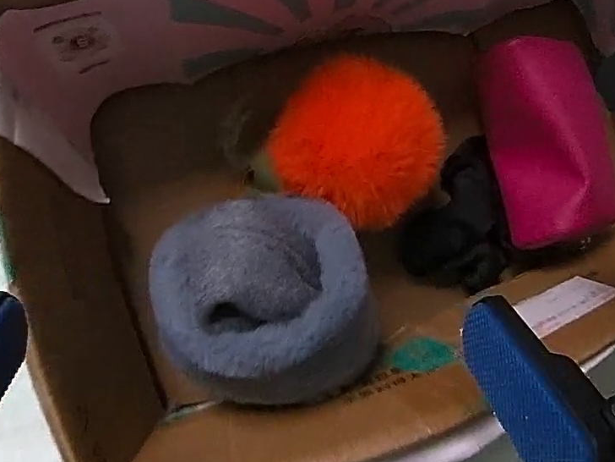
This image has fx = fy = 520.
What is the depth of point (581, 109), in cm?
18.8
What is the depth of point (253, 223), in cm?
15.7
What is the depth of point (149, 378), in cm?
19.2
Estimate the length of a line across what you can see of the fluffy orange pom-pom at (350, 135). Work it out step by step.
True size ~ 6.3 cm
Endpoints: (286, 102), (436, 180)
Apparent size = sqrt((436 - 286)**2 + (180 - 102)**2) = 169 px
